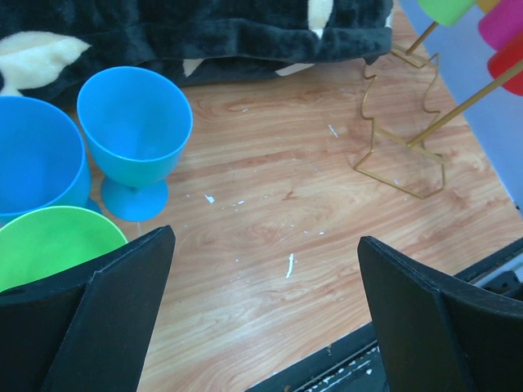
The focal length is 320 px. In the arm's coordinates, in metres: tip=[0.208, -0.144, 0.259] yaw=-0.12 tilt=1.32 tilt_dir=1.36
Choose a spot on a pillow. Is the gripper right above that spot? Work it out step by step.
Pillow: pixel (57, 42)
Spot straight below the gripper: (189, 300)
Offset right in the picture ≈ -0.154 m
Offset up in the picture ≈ 0.182 m
Picture right, in the arm's axes = (cos(yaw), sin(yaw)) = (cos(-0.12), sin(-0.12)) = (0.993, -0.120)
Picture up, in the arm's axes = (-sin(yaw), cos(yaw)) = (0.120, 0.993)
Move = offset right × picture right + offset up × picture up = -0.154 × (0.993, -0.120) + 0.182 × (0.120, 0.993) = (-0.131, 0.199) m
New position = tip + move = (0.208, -0.144) + (-0.131, 0.199) = (0.077, 0.055) m
Length of the move = √((-0.131)² + 0.199²) = 0.238 m
Lined up (within 0.02 m)? 0.238 ≥ 0.02, so no
